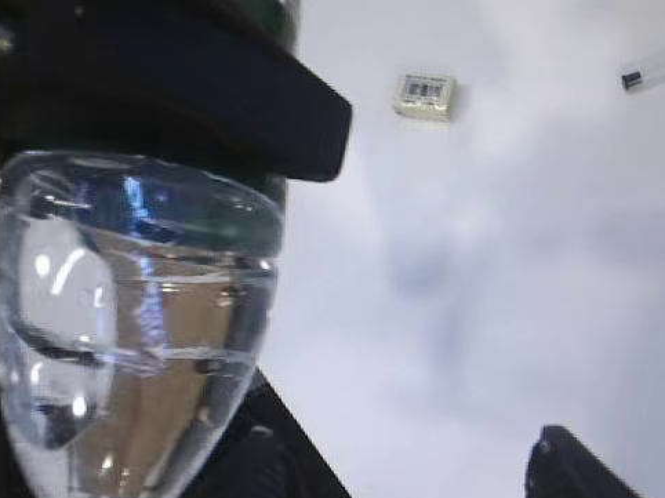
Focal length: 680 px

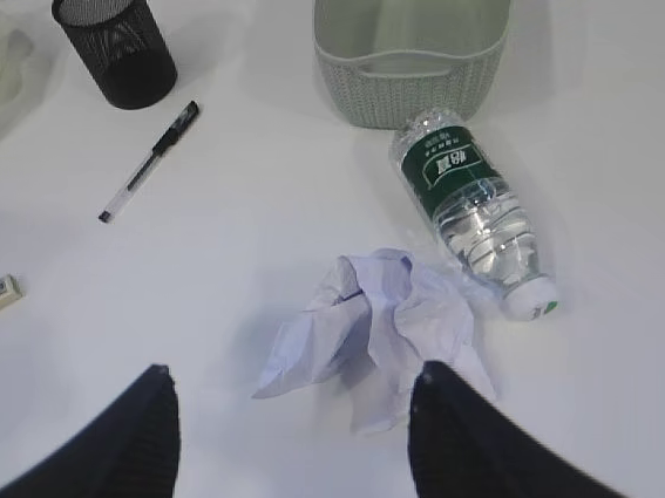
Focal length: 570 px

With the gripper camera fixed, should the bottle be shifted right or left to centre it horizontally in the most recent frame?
Left.
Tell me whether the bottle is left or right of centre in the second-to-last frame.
Left.
